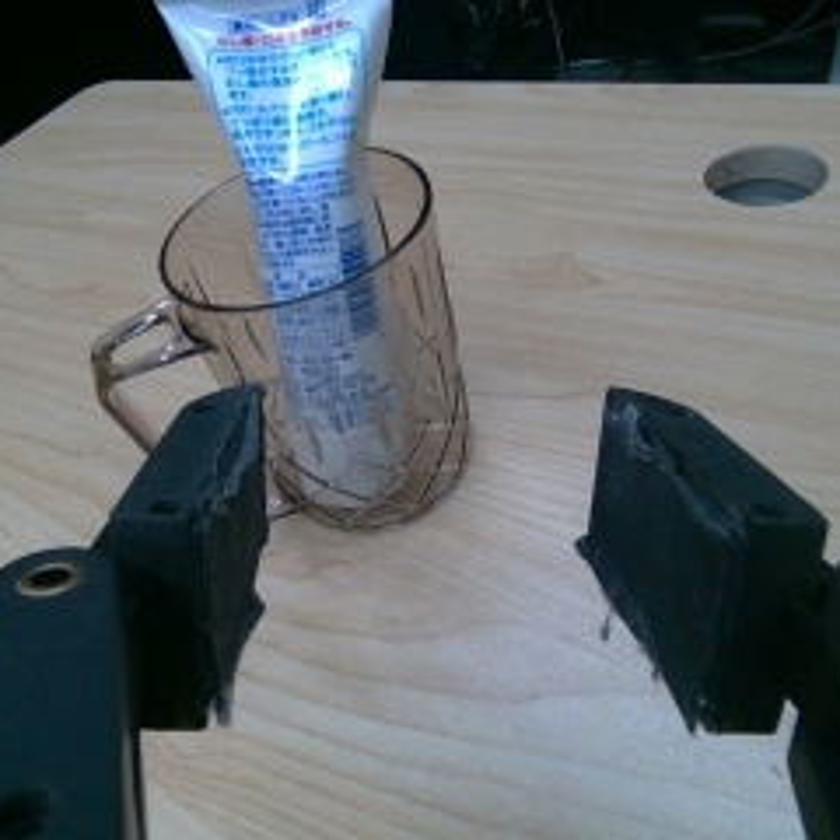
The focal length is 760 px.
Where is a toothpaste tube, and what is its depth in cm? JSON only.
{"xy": [285, 57], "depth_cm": 19.1}
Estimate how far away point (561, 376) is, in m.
0.28
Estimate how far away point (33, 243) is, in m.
0.47
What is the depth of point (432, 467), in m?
0.24
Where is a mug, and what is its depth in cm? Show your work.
Location: (362, 397)
Edges: (95, 386), (454, 325)
Apparent size = sqrt((454 - 95)^2 + (386 - 325)^2) = 364 px
Real size ≈ 10.2 cm
Distance from the camera = focal length * real size / apparent size = 760 * 10.2 / 364 = 21.3 cm
